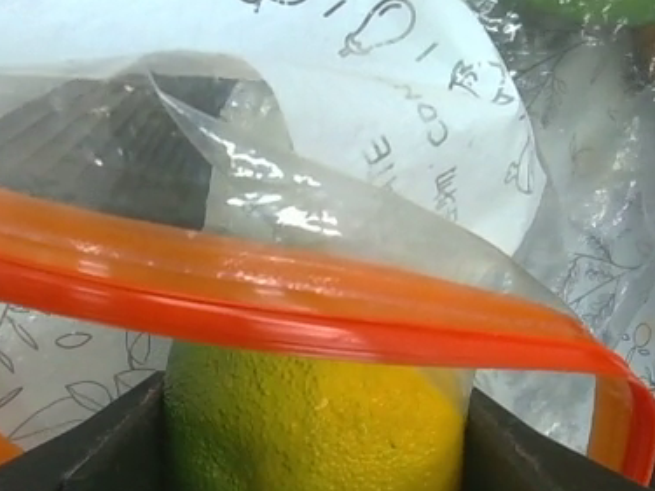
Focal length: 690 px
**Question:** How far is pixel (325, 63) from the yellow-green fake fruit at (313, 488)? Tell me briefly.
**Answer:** Looks like 110 mm.

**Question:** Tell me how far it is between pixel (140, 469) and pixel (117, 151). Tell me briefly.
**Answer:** Around 74 mm.

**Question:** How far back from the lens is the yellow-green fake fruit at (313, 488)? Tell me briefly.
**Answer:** Roughly 106 mm from the viewpoint.

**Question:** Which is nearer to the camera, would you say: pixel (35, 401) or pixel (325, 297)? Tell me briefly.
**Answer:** It's pixel (325, 297).

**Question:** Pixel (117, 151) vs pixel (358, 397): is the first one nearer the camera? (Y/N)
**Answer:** N

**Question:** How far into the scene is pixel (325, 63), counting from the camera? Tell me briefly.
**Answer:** Somewhere near 177 mm.

